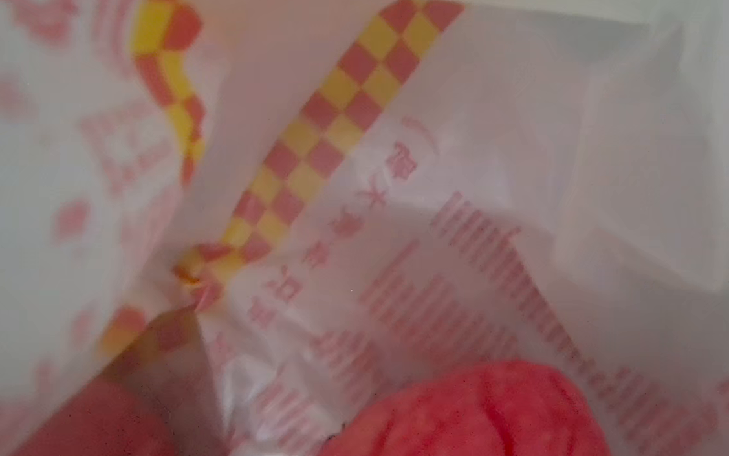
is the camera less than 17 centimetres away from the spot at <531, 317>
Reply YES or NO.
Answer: YES.
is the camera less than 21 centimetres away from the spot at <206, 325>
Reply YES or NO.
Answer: YES.
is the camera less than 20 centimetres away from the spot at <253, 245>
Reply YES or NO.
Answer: YES.
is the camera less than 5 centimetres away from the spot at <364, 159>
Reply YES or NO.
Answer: NO.
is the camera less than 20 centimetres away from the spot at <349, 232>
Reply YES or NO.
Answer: YES.
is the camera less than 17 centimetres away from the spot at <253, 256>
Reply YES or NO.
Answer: YES.
